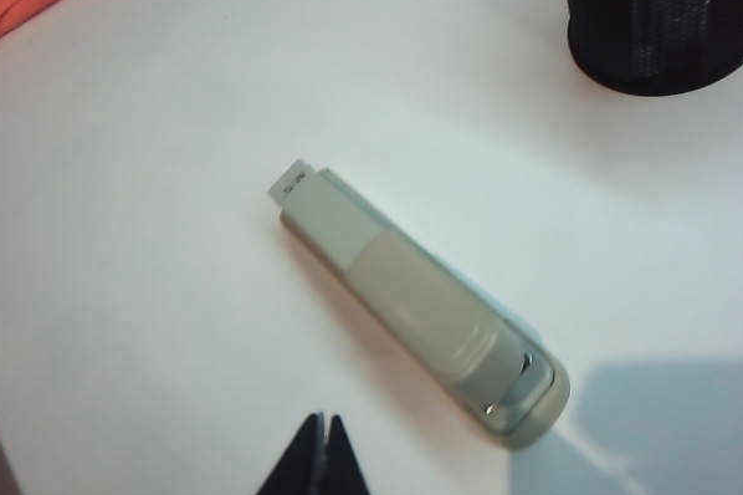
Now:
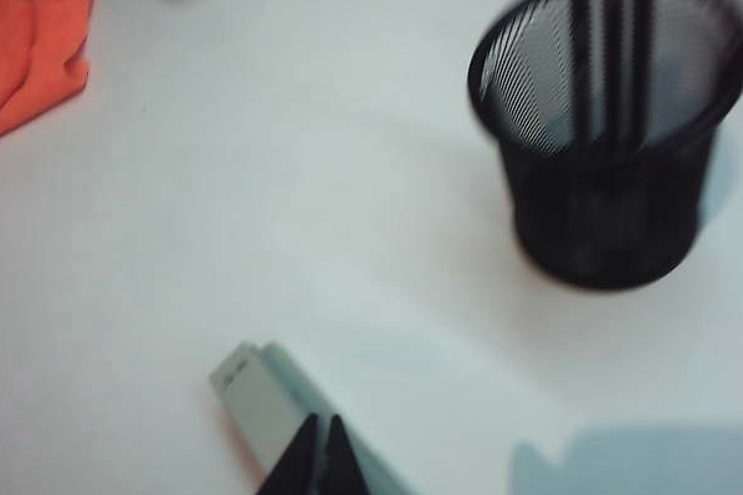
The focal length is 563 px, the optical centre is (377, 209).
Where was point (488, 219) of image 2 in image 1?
[545, 41]
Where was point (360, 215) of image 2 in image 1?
[410, 51]
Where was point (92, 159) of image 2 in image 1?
[131, 25]
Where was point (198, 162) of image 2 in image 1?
[239, 17]
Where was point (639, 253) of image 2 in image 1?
[707, 49]
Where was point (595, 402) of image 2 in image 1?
[656, 198]
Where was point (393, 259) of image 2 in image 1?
[445, 88]
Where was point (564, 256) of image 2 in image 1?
[627, 62]
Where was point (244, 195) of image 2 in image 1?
[288, 44]
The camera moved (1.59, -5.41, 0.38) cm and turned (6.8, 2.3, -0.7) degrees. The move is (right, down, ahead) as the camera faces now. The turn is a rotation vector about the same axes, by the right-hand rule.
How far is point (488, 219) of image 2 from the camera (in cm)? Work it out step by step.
In image 1: (545, 41)
Lens distortion: small
With the camera's turn undone = (545, 41) rotated by (-6.8, -2.3, 0.7) degrees = (518, 115)
Shift in y = 115 - 219 = -104 px
Pixels from centre = 115 - 209 = -94 px
Depth = (focal length * move down - pixels from centre * move ahead) / shift = (563 * (-5.41) - (-94) * 0.38) / (-104) = (-3045.83 - (-35.72)) / (-104) = -3010.11 / (-104) = 28.9 cm
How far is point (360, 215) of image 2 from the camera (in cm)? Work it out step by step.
In image 1: (410, 51)
Lens distortion: small
With the camera's turn undone = (410, 51) rotated by (-6.8, -2.3, 0.7) degrees = (388, 122)
Shift in y = 122 - 215 = -93 px
Pixels from centre = 122 - 209 = -87 px
Depth = (focal length * move down - pixels from centre * move ahead) / shift = (563 * (-5.41) - (-87) * 0.38) / (-93) = (-3045.83 - (-33.06)) / (-93) = -3012.77 / (-93) = 32.4 cm
